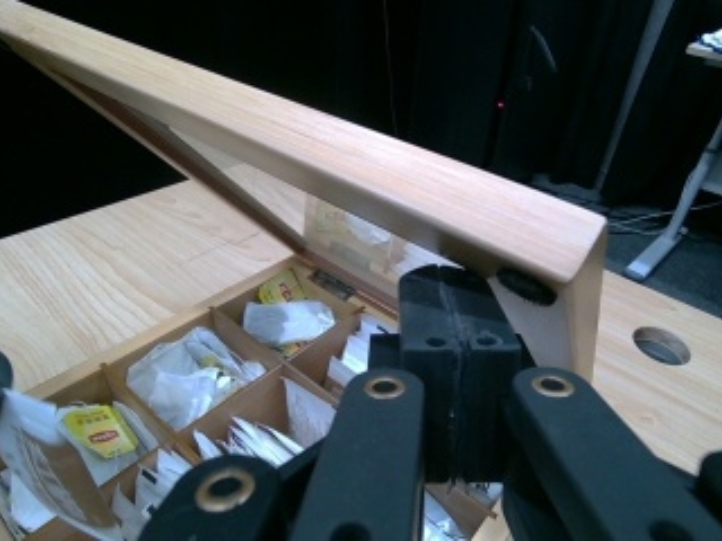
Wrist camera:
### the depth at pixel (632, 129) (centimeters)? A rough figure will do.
Somewhere near 195 centimeters.

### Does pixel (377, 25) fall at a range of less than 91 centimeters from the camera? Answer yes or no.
no

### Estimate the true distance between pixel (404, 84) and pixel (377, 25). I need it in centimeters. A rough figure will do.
Close to 28 centimeters.

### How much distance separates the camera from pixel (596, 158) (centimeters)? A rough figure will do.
It's roughly 212 centimeters from the lens.

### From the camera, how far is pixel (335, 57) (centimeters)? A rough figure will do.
I'd estimate 155 centimeters.

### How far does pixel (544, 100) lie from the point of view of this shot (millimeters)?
It's roughly 1984 millimeters from the lens.

